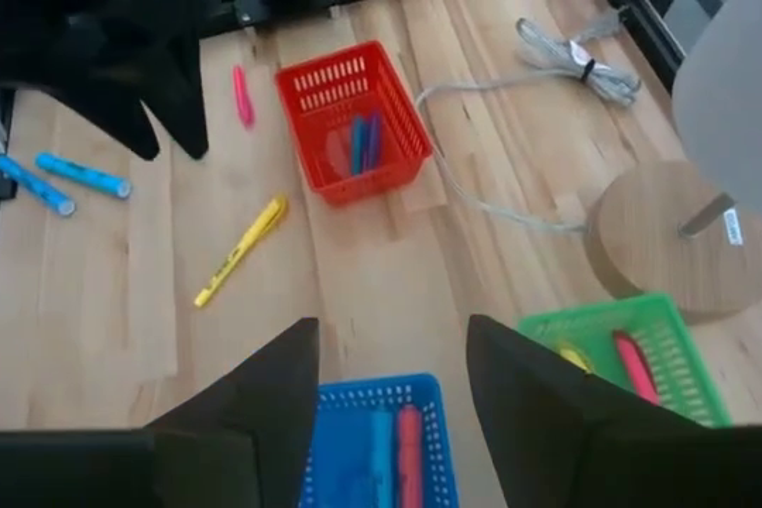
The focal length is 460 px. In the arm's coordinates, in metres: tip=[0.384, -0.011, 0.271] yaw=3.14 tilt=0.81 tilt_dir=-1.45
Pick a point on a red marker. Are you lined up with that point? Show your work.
Red marker: pixel (408, 415)
Going straight down, the gripper lands at: (410, 431)
Error right in the image ≈ -0.001 m
Error up in the image ≈ 0.012 m
Image right, in the arm's axes = (cos(yaw), sin(yaw)) = (cos(3.14), sin(3.14)) = (-1.000, 0.002)
Image up, in the arm's axes = (-sin(yaw), cos(yaw)) = (-0.002, -1.000)
Move = error right × image right + error up × image up = -0.001 × (-1.000, 0.002) + 0.012 × (-0.002, -1.000) = (0.001, -0.012) m
Target = tip + move = (0.384, -0.011) + (0.001, -0.012) = (0.385, -0.023) m
Distance to move = √(0.001² + (-0.012)²) = 0.012 m
Lined up (within 0.02 m)? 0.012 < 0.02, so yes
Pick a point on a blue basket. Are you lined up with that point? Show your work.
Blue basket: pixel (336, 487)
Going straight down, the gripper lands at: (410, 431)
Error right in the image ≈ -0.059 m
Error up in the image ≈ -0.039 m
Image right, in the arm's axes = (cos(yaw), sin(yaw)) = (cos(3.14), sin(3.14)) = (-1.000, 0.002)
Image up, in the arm's axes = (-sin(yaw), cos(yaw)) = (-0.002, -1.000)
Move = error right × image right + error up × image up = -0.059 × (-1.000, 0.002) + (-0.039) × (-0.002, -1.000) = (0.059, 0.039) m
Target = tip + move = (0.384, -0.011) + (0.059, 0.039) = (0.443, 0.028) m
Distance to move = √(0.059² + 0.039²) = 0.071 m
Lined up (within 0.02 m)? 0.071 ≥ 0.02, so no
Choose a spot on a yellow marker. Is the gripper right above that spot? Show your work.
Yellow marker: pixel (270, 216)
Going straight down, the gripper lands at: (410, 431)
Error right in the image ≈ -0.126 m
Error up in the image ≈ 0.200 m
Image right, in the arm's axes = (cos(yaw), sin(yaw)) = (cos(3.14), sin(3.14)) = (-1.000, 0.002)
Image up, in the arm's axes = (-sin(yaw), cos(yaw)) = (-0.002, -1.000)
Move = error right × image right + error up × image up = -0.126 × (-1.000, 0.002) + 0.200 × (-0.002, -1.000) = (0.126, -0.200) m
Target = tip + move = (0.384, -0.011) + (0.126, -0.200) = (0.510, -0.211) m
Distance to move = √(0.126² + (-0.200)²) = 0.236 m
Lined up (within 0.02 m)? 0.236 ≥ 0.02, so no
